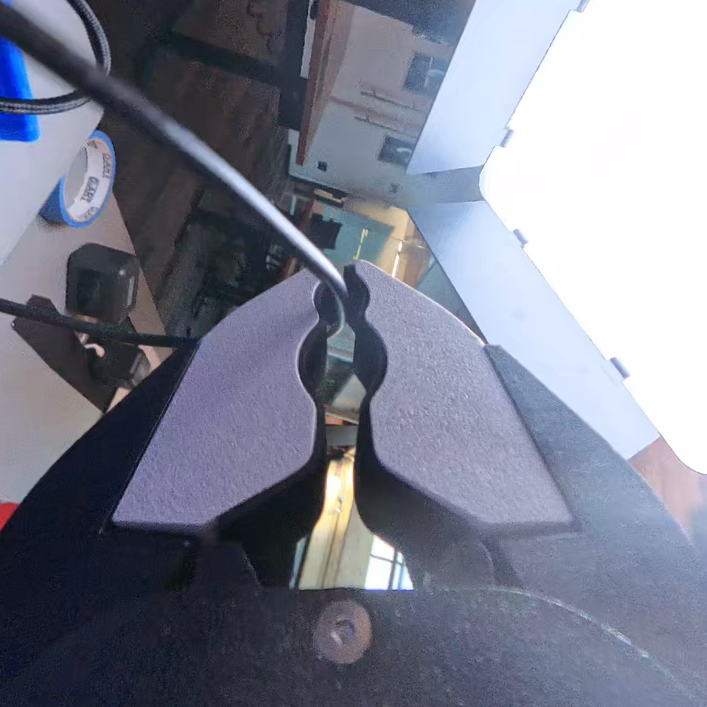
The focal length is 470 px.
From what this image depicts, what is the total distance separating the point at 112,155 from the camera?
451mm

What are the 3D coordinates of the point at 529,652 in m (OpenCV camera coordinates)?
(0.018, 0.030, 0.052)

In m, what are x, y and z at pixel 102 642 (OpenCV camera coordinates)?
(-0.026, 0.029, 0.052)

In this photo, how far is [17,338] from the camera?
0.446 m

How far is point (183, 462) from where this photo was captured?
0.074 metres

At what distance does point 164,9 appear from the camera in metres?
1.807

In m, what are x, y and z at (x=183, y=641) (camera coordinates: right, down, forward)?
(-0.018, 0.029, 0.052)

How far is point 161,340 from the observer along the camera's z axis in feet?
0.505

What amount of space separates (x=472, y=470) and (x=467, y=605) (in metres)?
0.022

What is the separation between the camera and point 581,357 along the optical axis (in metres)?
0.317

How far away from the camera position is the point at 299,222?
336.0cm

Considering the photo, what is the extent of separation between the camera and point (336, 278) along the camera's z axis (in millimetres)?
101

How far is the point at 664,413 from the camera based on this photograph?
29.7 cm
